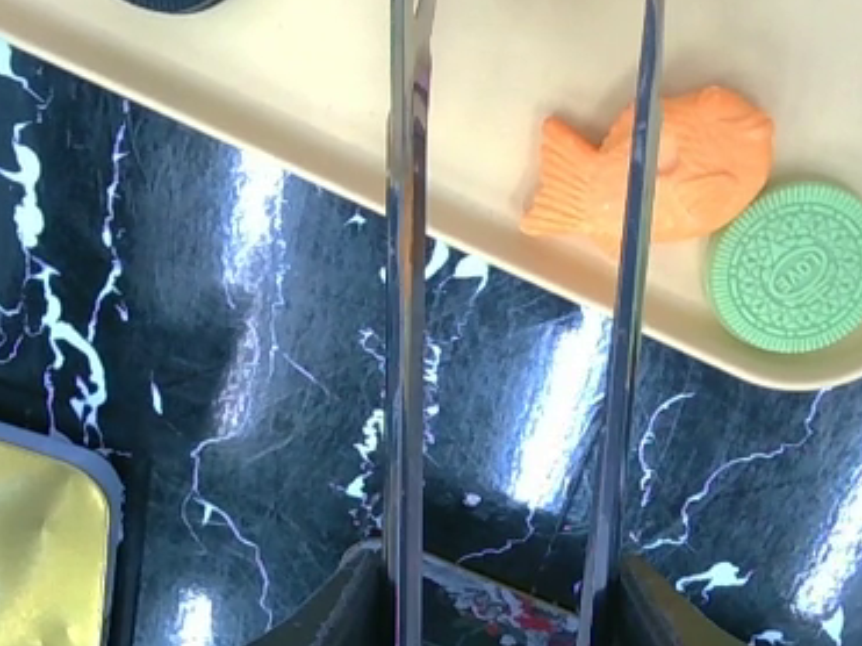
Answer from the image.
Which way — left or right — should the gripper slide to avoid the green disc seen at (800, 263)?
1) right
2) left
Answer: 2
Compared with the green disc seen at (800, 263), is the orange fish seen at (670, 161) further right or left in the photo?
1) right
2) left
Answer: 2
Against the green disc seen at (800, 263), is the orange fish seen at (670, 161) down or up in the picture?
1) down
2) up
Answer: 2
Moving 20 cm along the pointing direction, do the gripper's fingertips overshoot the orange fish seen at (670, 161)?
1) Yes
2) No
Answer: 1
